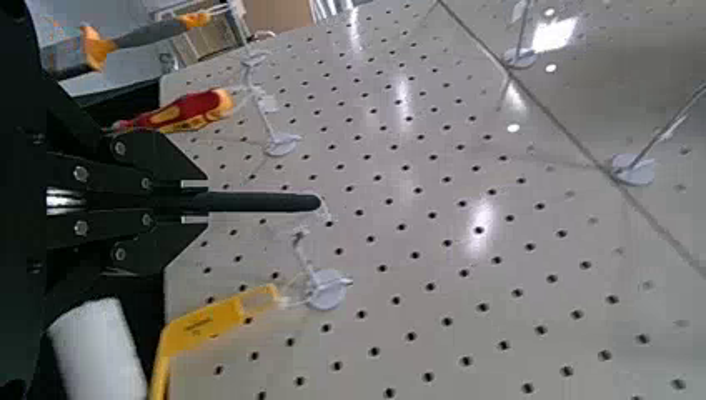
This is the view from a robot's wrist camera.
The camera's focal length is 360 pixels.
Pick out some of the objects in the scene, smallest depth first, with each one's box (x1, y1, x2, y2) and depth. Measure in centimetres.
- white cylinder: [48, 298, 147, 400]; 24.8 cm
- yellow plastic tool: [150, 283, 280, 400]; 26.9 cm
- orange gray handled tool: [40, 12, 211, 80]; 40.4 cm

